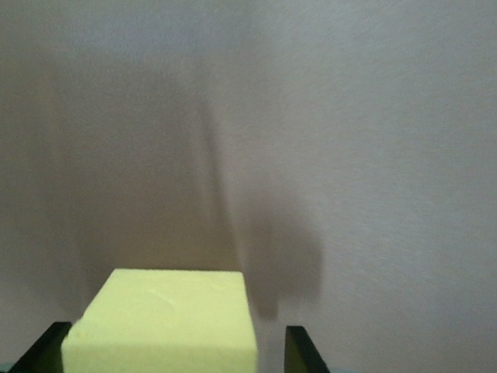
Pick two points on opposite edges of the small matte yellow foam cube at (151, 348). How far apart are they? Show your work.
Physical span ≈ 5.6 cm
Opposite edges: (62, 348), (255, 348)
Span in pixels = 255 - 62 = 193 px
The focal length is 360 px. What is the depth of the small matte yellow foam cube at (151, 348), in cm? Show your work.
Depth = focal length × physical span / span in pixels = 360 × 5.6 / 193 = 10.4 cm
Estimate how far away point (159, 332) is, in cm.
11.1
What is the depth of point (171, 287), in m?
0.144
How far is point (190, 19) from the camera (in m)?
0.150
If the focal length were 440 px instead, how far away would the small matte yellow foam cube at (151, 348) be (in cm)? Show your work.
Depth = focal length × physical span / span in pixels = 440 × 5.6 / 193 = 12.8 cm
